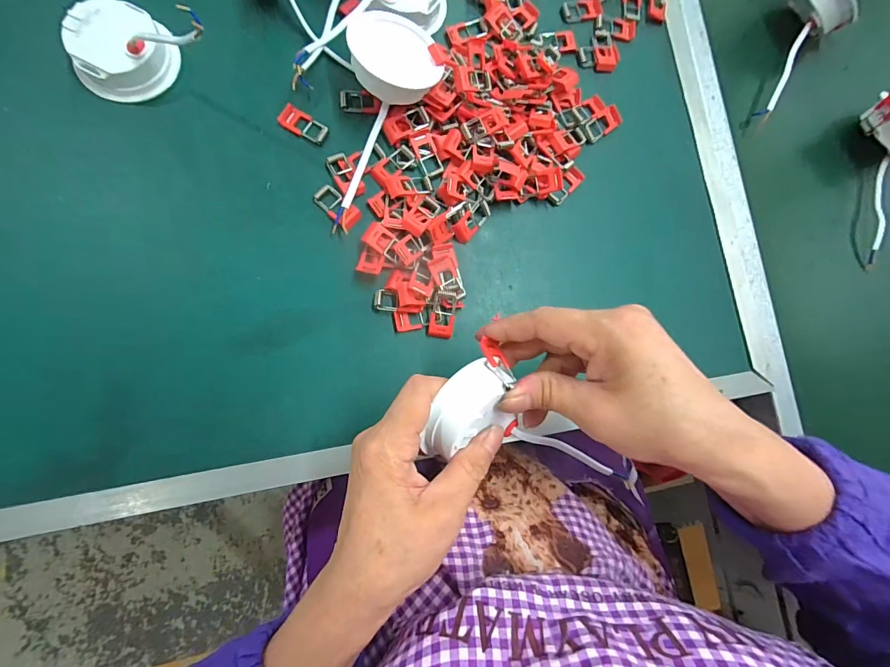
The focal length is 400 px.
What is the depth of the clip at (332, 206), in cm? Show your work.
Edges: (319, 189), (355, 224)
Real span: about 3.9 cm
Span in pixels = sqrt((355 - 319)^2 + (224 - 189)^2) = 50 px
Depth = focal length * real span / span in pixels = 400 * 3.9 / 50 = 31.2 cm
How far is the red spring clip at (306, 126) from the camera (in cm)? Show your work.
Edges: (281, 111), (325, 139)
Real span: about 4.1 cm
Span in pixels = sqrt((325 - 281)^2 + (139 - 111)^2) = 52 px
Depth = focal length * real span / span in pixels = 400 * 4.1 / 52 = 31.5 cm
